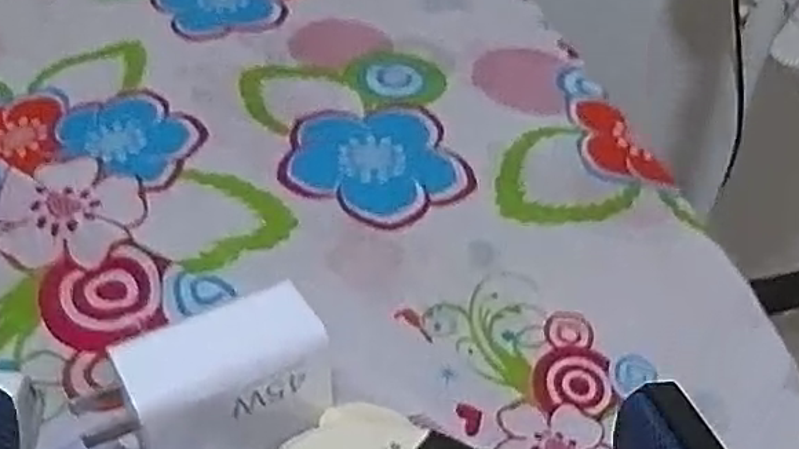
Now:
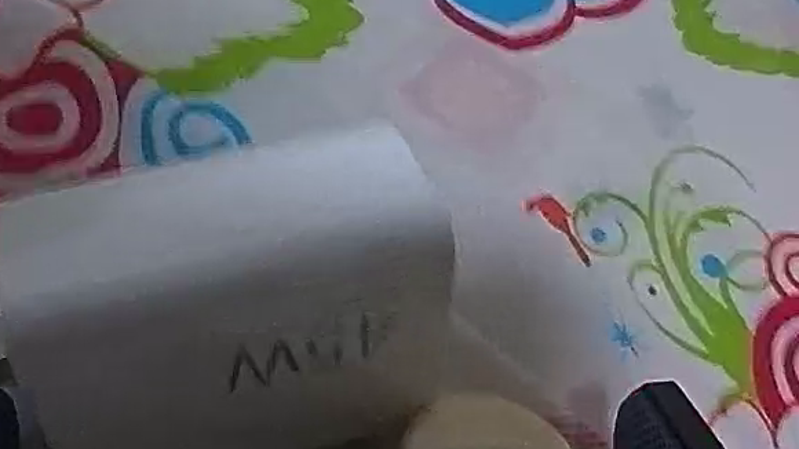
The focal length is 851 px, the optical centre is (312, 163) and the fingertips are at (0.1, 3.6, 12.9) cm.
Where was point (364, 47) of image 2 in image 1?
[298, 238]
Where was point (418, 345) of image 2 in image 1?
[318, 385]
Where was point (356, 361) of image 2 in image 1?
[290, 395]
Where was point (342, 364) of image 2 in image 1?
[284, 397]
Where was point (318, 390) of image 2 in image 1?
[274, 411]
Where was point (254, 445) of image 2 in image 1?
[248, 447]
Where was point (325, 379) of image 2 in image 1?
[277, 406]
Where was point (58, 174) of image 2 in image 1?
[130, 319]
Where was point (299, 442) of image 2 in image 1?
[269, 430]
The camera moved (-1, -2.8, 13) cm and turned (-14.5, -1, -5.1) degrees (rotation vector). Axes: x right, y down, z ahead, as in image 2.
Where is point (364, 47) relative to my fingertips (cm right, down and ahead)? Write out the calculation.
In image 1: (298, 238)
Lens distortion: small
Without the rotation = (298, 238) rotated by (14.5, 1, 5.1) degrees = (316, 21)
Parallax in x = 316 − 364 = -48 px
Pixels from centre = 316 − 312 = 4 px
Depth = (focal length × move right − pixels from centre × move ahead) ÷ parallax = (851 × (-1) − 4 × 13) ÷ (-48) = (-851 − 52) ÷ (-48) = -903 ÷ (-48) = 18.8 cm
Right of the camera = (x − centre x) × depth ÷ focal length = (364 − 312) × 18.8 ÷ 851 = 1.1 cm
Down from the camera = (y − centre y) × depth ÷ focal length = (47 − 163) × 18.8 ÷ 851 = -2.6 cm
Offset = (right, down, depth) − fingertips = (1.1, -2.6, 18.8) − (0.1, 3.6, 12.9) = (1.0, -6.2, 5.9) cm
Between the fingers? no
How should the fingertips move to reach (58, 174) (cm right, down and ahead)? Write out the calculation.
In image 1: (130, 319)
Lens distortion: small
Without the rotation = (130, 319) rotated by (14.5, 1, 5.1) degrees = (144, 86)
Parallax in y = 86 − 174 = -88 px
Pixels from centre = 86 − 163 = -77 px
Depth = (focal length × move down − pixels from centre × move ahead) ÷ parallax = (851 × (-2.8) − (-77) × 13) ÷ (-88) = (-2382.8 − (-1001)) ÷ (-88) = -1381.8 ÷ (-88) = 15.7 cm
Right of the camera = (x − centre x) × depth ÷ focal length = (58 − 312) × 15.7 ÷ 851 = -4.7 cm
Down from the camera = (y − centre y) × depth ÷ focal length = (174 − 163) × 15.7 ÷ 851 = 0.2 cm
Offset = (right, down, depth) − fingertips = (-4.7, 0.2, 15.7) − (0.1, 3.6, 12.9) = (-4.8, -3.4, 2.8) cm
Between the fingers? no
